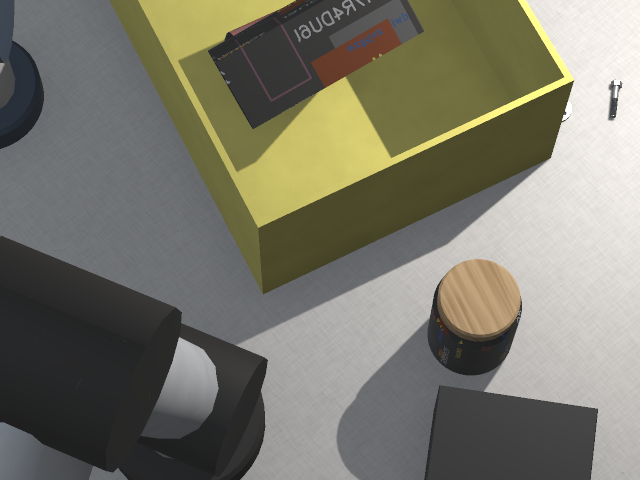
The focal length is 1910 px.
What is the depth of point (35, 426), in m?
1.125
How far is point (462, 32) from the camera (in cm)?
183.2
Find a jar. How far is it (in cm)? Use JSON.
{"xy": [474, 317], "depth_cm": 161.9}
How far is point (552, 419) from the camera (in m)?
1.617
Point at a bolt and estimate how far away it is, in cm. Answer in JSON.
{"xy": [615, 94], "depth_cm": 180.5}
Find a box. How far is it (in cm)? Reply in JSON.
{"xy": [308, 50], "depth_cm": 164.7}
